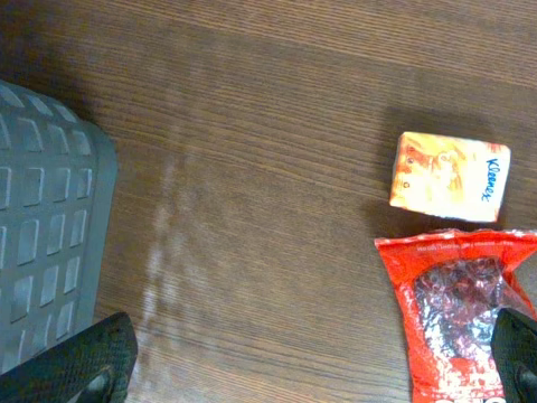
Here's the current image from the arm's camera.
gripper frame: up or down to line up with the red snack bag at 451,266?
Down.
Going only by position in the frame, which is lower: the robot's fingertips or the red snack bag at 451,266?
The robot's fingertips.
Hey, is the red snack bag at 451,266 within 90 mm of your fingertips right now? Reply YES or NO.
NO.
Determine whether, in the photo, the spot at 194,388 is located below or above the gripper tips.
Below.
